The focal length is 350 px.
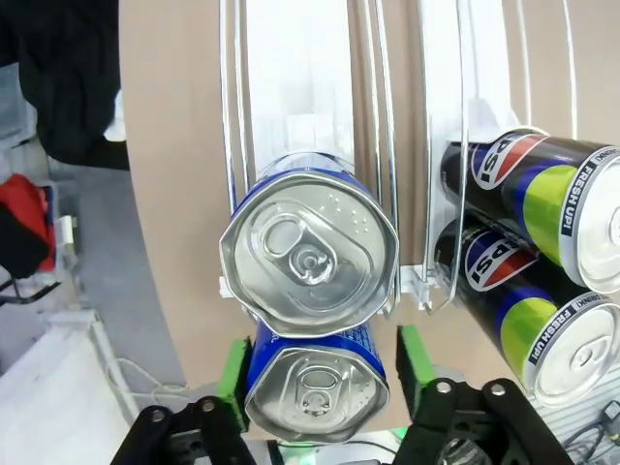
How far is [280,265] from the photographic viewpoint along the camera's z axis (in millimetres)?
107

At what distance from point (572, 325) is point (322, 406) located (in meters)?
0.100

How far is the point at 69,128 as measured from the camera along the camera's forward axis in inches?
24.27

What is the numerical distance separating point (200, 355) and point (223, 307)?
0.055 metres

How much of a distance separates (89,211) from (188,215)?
1189mm

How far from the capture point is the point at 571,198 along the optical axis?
97mm

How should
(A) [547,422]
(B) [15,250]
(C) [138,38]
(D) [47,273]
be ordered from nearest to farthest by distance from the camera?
(C) [138,38] < (A) [547,422] < (B) [15,250] < (D) [47,273]

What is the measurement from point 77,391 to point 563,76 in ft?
5.420

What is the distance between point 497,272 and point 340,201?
10.4 centimetres

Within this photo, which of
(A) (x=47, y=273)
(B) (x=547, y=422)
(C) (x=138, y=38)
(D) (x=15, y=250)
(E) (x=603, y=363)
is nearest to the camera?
(E) (x=603, y=363)

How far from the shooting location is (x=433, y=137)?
0.734ft

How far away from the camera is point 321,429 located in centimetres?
11.5

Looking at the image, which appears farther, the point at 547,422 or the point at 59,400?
the point at 59,400

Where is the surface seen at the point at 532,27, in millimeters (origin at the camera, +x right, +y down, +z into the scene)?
(170, -162, 197)

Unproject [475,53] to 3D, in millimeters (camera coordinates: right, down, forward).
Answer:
(115, -129, 204)

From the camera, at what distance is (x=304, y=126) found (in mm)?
220

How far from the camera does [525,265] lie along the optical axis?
146 mm

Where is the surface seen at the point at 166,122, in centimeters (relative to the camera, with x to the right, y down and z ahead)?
(-10.0, -8.0, 22.2)

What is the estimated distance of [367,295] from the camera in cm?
11.1

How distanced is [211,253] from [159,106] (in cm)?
11.3

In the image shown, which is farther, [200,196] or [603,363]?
[200,196]

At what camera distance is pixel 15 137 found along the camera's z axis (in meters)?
0.939
